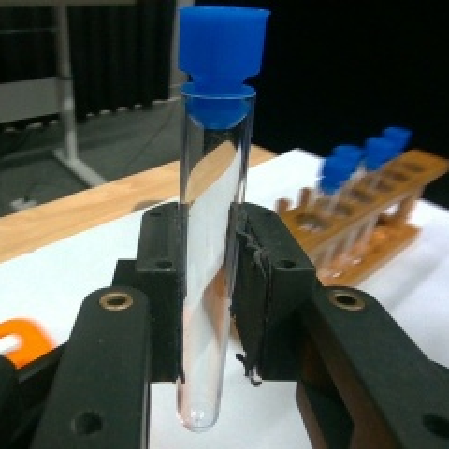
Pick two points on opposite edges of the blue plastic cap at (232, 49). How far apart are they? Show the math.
Actual span ≈ 1.2 cm
Edges: (180, 49), (262, 49)
Span in the image = 262 - 180 = 82 px
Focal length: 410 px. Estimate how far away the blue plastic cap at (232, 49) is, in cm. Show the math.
Depth = focal length × actual span / span in the image = 410 × 1.2 / 82 = 6.0 cm
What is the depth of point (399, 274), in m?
0.356
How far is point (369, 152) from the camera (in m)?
0.278
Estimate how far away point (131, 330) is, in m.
0.064
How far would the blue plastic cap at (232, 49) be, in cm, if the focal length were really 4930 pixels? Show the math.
Depth = focal length × actual span / span in the image = 4930 × 1.2 / 82 = 72.1 cm
